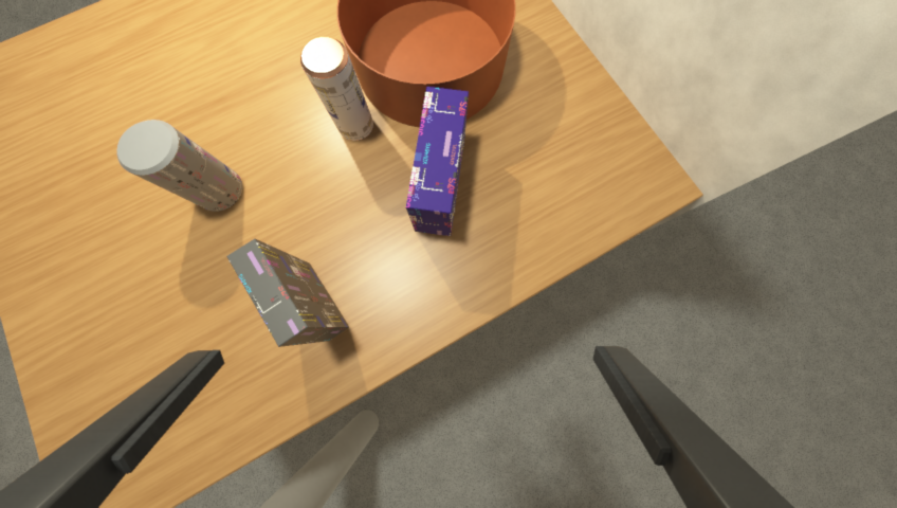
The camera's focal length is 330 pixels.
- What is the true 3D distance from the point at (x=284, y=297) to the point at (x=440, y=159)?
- Approx. 21.9 cm
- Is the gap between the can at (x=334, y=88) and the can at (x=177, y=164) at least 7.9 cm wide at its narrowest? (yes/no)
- Yes
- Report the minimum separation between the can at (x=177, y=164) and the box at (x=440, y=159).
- Approx. 25.1 cm
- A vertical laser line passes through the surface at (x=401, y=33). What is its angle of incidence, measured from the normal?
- Approx. 0°
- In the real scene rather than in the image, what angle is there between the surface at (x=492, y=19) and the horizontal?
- Approx. 88°
